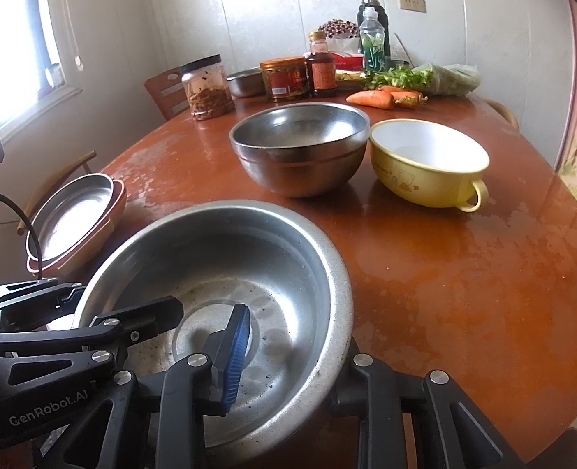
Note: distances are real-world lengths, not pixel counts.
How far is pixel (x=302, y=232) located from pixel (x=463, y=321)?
111 mm.
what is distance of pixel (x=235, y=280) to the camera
158 mm.
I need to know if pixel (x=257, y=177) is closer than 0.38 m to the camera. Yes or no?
Yes.
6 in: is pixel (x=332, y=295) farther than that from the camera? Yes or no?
No.
